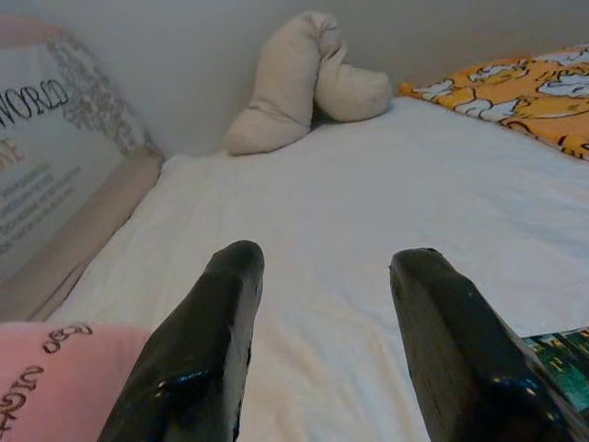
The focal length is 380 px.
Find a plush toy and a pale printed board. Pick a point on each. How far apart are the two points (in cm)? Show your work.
Plush toy: at (304, 78), depth ≈ 98.3 cm
Pale printed board: at (55, 183), depth ≈ 71.7 cm
Gap in the image plane ≈ 56.5 cm
Depth gap = 98.3 - 71.7 = 26.6 cm
Distance = √(gap in the image plane² + depth gap²) = √(56.5² + 26.6²) = 62.4 cm
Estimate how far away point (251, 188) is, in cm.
79.1
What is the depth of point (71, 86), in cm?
89.6
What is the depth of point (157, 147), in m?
1.193
